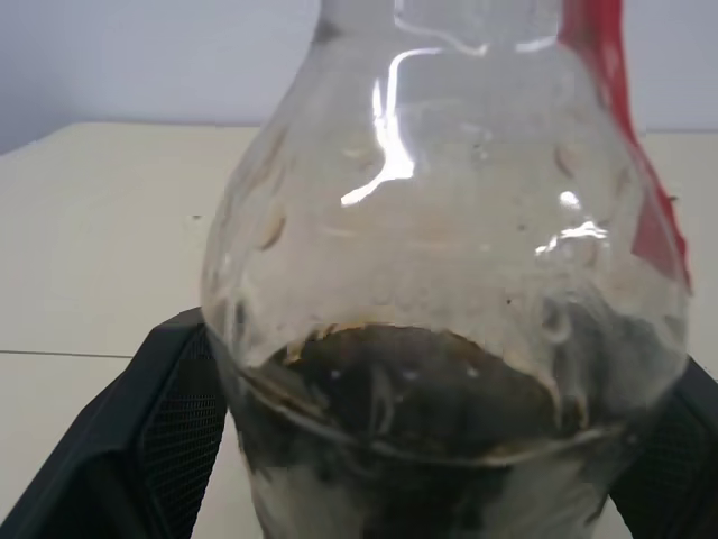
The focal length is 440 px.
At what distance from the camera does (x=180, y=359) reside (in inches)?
2.70

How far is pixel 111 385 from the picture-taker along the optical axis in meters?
0.065

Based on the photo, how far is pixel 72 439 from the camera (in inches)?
2.29

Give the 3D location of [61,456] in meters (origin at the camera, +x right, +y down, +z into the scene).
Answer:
(-0.038, 0.024, 0.057)

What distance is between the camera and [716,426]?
0.061 metres

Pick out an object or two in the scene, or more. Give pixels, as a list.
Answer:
- bottle [448, 281]
- drink [404, 416]

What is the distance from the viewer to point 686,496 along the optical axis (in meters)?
0.064

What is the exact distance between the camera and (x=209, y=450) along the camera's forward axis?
7.6 centimetres

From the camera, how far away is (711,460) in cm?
6.1

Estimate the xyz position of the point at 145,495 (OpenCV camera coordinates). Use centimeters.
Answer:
(-2.8, 3.0, 5.9)

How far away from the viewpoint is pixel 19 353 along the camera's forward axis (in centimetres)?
19.4
